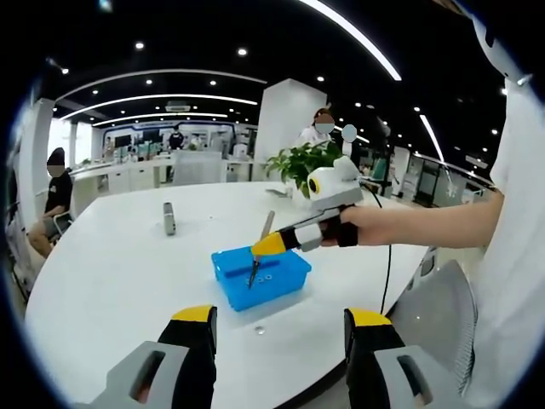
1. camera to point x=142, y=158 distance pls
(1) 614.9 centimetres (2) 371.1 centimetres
2
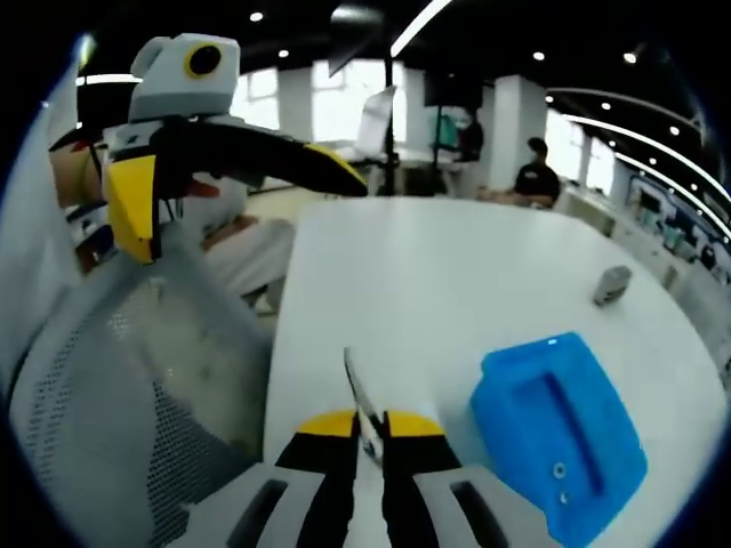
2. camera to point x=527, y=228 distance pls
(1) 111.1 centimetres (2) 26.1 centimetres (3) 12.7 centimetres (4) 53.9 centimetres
4
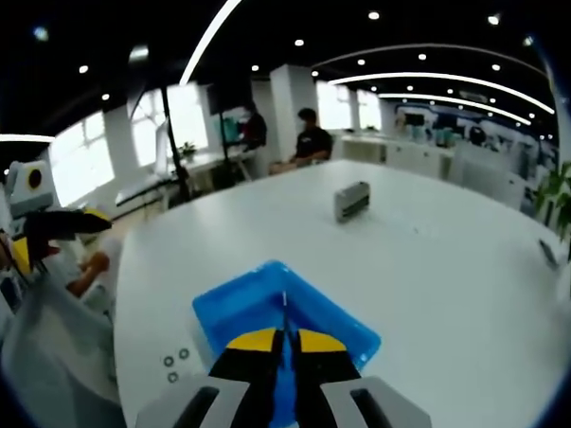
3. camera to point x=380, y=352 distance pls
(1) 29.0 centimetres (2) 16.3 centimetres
2
